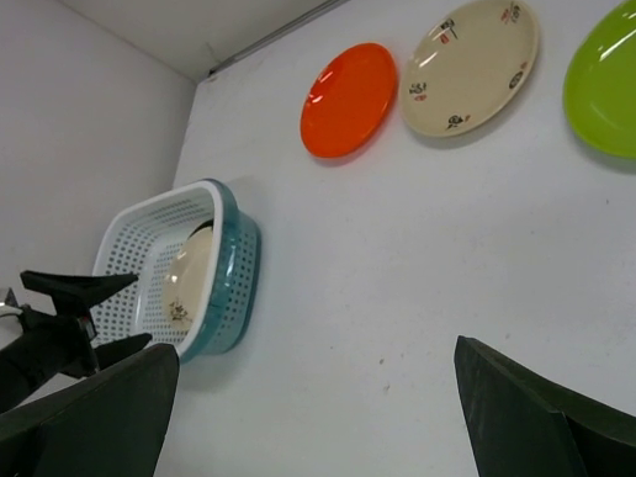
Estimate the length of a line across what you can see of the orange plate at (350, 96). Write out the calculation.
True size ≈ 14.7 cm
Opposite edges: (313, 154), (384, 47)
Size in the image = √((384 - 313)² + (154 - 47)²) = 128 px
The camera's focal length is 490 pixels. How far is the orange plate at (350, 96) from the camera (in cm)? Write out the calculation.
Distance = focal length × true size / size in the image = 490 × 14.7 / 128 = 56.3 cm
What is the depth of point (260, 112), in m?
0.738
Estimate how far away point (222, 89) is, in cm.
84.4
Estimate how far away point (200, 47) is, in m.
0.866
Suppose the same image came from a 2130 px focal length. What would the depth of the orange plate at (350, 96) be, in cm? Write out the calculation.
Distance = focal length × true size / size in the image = 2130 × 14.7 / 128 = 244.6 cm
